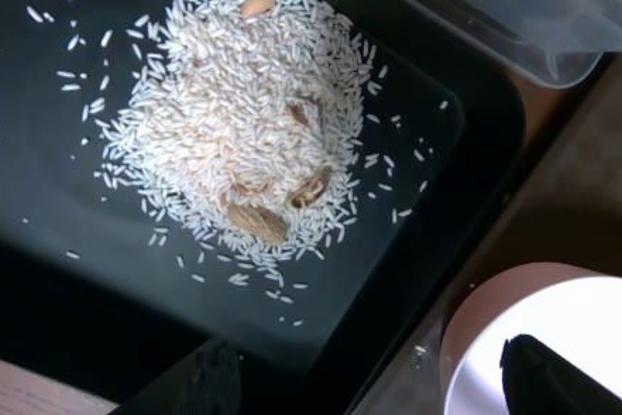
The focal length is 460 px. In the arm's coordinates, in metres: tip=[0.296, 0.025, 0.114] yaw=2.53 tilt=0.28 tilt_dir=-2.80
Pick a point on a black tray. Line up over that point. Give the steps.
Black tray: at (96, 318)
Where the gripper would land: (322, 212)
Error right in the picture: about -0.102 m
Error up in the picture: about -0.047 m
Picture right, in the arm's axes = (cos(yaw), sin(yaw)) = (cos(2.53), sin(2.53)) = (-0.819, 0.574)
Picture up, in the arm's axes = (-sin(yaw), cos(yaw)) = (-0.574, -0.819)
Move = error right * picture right + error up * picture up = -0.102 * (-0.819, 0.574) + (-0.047) * (-0.574, -0.819) = (0.111, -0.020) m
Target = tip + move = (0.296, 0.025) + (0.111, -0.020) = (0.407, 0.005) m
Length of the move = sqrt(0.111^2 + (-0.020)^2) = 0.113 m
Lined up before the move (within 0.02 m)? 0.113 >= 0.02, so no
